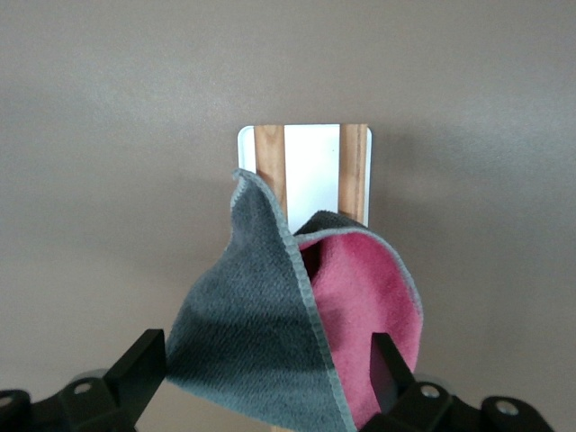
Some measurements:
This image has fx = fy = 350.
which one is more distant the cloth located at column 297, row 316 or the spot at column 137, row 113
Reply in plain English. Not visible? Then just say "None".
I think the spot at column 137, row 113.

